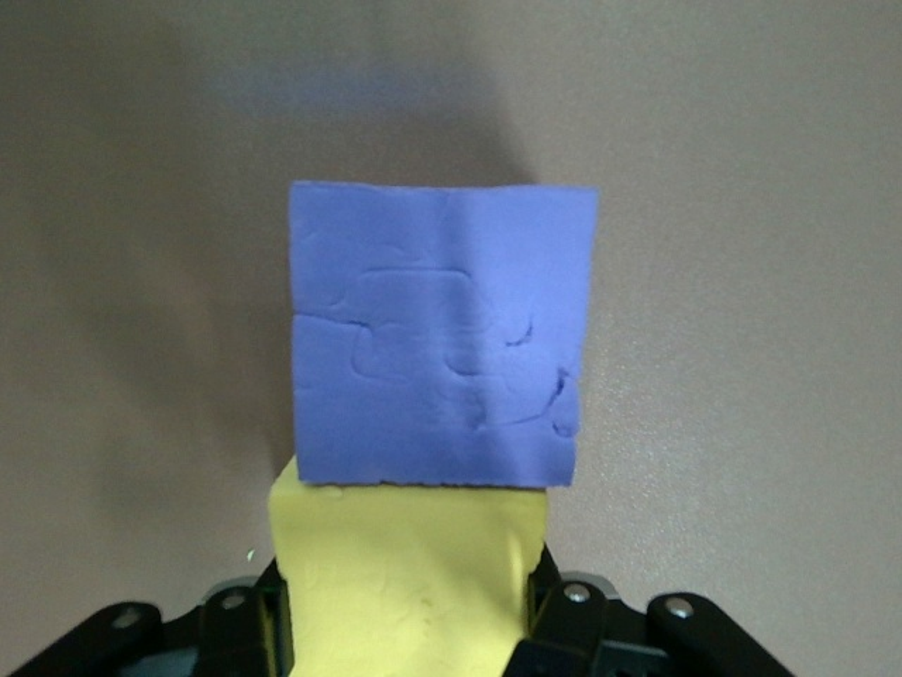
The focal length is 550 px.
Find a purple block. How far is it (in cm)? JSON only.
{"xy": [440, 296], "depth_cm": 10.9}
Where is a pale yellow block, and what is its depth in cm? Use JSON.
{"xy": [405, 577], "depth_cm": 12.1}
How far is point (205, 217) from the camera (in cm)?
16.6
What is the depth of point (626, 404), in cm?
17.2
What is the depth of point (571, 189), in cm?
10.6
